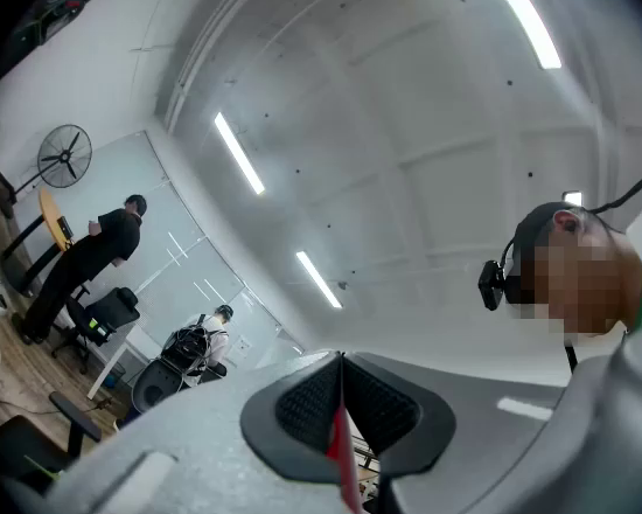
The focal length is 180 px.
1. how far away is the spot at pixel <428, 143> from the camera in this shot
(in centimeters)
180.7 centimeters
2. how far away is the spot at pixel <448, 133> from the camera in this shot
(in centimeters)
161.5 centimeters
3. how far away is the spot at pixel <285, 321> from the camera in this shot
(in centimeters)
373.0 centimeters
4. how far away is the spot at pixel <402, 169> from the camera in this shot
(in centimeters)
218.2 centimeters
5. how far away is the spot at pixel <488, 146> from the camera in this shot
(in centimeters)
142.5 centimeters
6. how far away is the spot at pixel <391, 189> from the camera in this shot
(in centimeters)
242.2 centimeters
